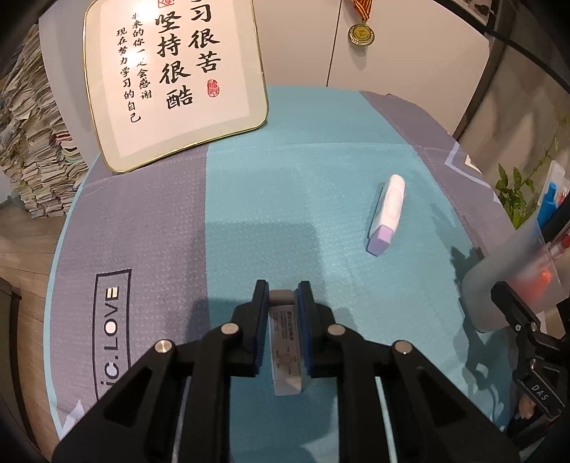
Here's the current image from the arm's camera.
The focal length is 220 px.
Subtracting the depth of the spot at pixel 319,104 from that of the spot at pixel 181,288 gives -14.5 cm.
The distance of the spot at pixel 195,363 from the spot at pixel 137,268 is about 11.3 cm.
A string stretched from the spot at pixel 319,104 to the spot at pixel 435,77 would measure 50.7 cm.
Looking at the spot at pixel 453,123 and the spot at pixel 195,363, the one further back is the spot at pixel 453,123.
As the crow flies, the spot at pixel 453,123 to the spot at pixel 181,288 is 91.9 cm.
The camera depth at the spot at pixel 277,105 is 26.6 cm.
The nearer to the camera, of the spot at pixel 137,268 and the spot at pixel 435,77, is the spot at pixel 137,268.
